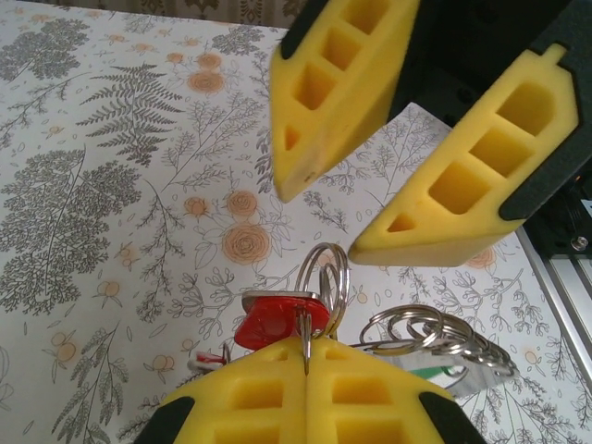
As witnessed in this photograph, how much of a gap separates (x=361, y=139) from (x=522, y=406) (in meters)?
0.243

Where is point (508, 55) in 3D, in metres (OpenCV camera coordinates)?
(0.064, -0.051, 0.109)

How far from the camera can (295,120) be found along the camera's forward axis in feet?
0.315

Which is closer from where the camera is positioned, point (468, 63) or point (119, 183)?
point (468, 63)

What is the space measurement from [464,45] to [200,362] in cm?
23.0

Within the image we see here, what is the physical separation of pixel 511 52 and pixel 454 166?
0.052 metres

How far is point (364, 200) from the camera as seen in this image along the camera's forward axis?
0.340m

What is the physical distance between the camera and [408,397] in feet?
0.203

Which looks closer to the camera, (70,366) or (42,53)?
(70,366)

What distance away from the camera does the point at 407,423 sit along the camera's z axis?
0.186 feet

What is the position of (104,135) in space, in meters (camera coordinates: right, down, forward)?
(-0.186, -0.083, 0.342)

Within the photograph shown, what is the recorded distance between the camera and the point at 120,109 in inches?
14.35

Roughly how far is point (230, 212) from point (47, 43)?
316 millimetres

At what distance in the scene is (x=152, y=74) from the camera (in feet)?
1.320

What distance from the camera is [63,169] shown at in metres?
0.313

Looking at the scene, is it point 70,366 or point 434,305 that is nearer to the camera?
point 70,366

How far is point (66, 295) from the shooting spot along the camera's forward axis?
253 millimetres
